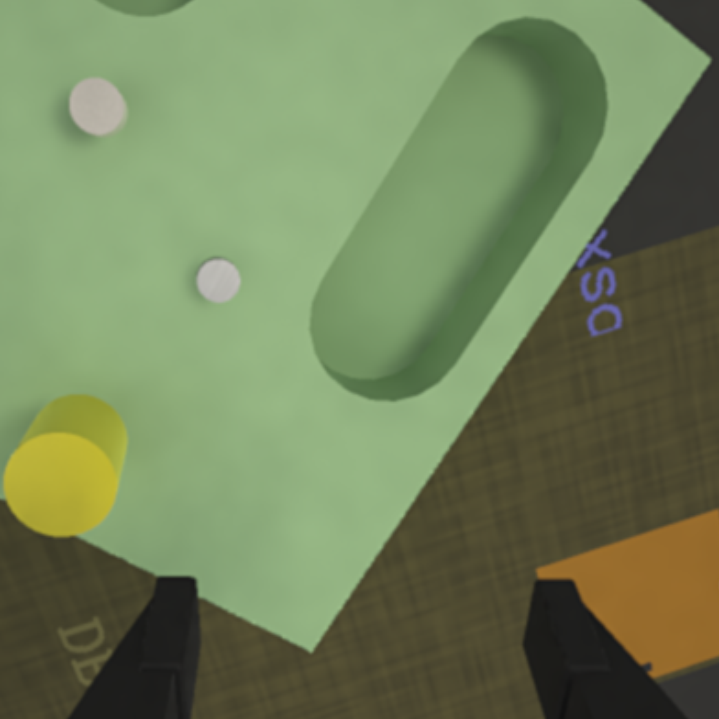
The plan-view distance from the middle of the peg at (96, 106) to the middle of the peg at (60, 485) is 7.9 centimetres.
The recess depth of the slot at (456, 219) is 2.6 centimetres.
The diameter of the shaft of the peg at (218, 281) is 1.0 centimetres.
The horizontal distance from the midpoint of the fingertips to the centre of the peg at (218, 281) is 4.0 centimetres.
